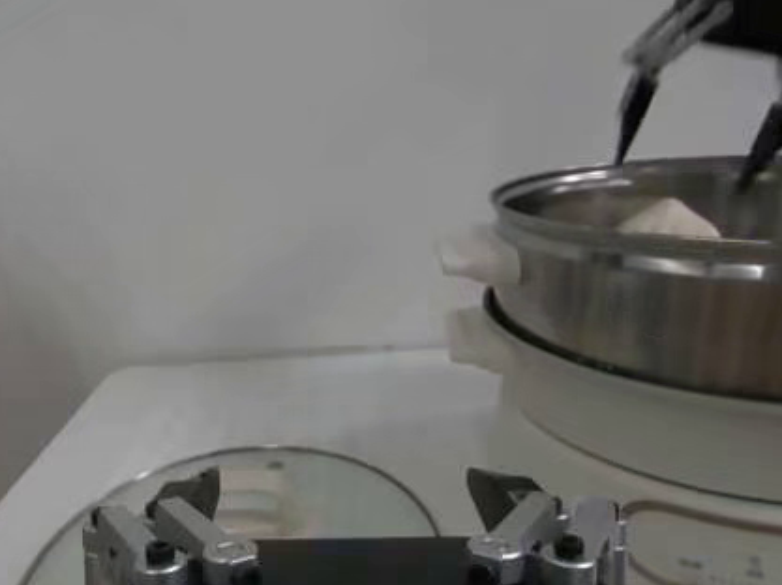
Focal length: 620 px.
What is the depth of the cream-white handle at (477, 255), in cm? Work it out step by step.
Actual size ≈ 4.8 cm
Opposite edges: (437, 255), (518, 255)
Size in the image = 518 - 437 = 81 px
Distance from the camera = focal length · actual size / size in the image = 620 · 4.8 / 81 = 36.7 cm
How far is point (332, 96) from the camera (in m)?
0.657
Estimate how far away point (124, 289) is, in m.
0.752
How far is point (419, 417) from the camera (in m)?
0.598
